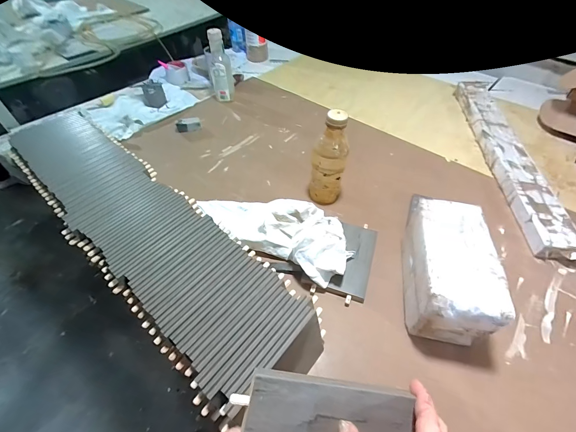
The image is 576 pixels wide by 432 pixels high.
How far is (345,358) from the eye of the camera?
0.453 meters

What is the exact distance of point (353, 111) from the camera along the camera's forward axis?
2.919 feet

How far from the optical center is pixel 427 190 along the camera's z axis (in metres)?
0.702

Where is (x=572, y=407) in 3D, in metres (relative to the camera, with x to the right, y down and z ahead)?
(0.403, 0.271, 0.406)

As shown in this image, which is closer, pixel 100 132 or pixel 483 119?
pixel 100 132

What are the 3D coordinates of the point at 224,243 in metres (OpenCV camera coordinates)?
(-0.101, 0.043, 0.455)

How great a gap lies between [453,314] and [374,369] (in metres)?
0.145

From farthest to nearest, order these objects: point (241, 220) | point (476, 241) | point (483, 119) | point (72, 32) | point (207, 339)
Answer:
1. point (72, 32)
2. point (483, 119)
3. point (241, 220)
4. point (476, 241)
5. point (207, 339)

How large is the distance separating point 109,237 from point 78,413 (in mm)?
1145

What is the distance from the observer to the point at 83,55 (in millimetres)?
1222

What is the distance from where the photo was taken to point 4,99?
1.164m

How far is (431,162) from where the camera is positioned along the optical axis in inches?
29.97

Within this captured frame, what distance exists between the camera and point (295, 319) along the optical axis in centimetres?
37.4

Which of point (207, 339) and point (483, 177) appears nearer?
point (207, 339)

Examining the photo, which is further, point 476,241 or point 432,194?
point 432,194

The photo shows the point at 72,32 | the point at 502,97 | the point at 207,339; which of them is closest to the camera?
the point at 207,339

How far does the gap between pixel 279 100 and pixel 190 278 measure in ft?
2.441

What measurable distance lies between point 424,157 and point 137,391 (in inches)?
54.79

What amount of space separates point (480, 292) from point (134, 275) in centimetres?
48.5

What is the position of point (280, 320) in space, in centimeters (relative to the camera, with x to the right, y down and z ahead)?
(-1.0, 13.6, 37.5)

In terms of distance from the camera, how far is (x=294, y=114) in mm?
905

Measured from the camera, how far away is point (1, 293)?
1380 mm

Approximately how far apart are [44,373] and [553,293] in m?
1.774
